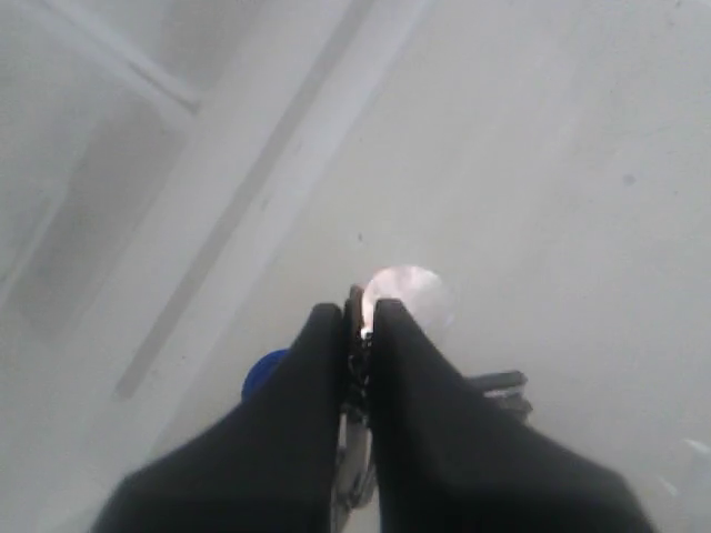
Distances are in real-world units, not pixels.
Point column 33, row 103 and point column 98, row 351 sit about 14.8 cm from each other.
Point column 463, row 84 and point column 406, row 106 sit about 2.8 cm from each other.
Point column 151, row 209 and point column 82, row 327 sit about 7.1 cm from each other.
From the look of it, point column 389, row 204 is 25.9 cm from the camera.
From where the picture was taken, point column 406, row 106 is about 26.3 cm away.
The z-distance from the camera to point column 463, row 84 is 25.8 cm.
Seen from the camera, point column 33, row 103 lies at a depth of 31.5 cm.
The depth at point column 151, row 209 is 28.8 cm.
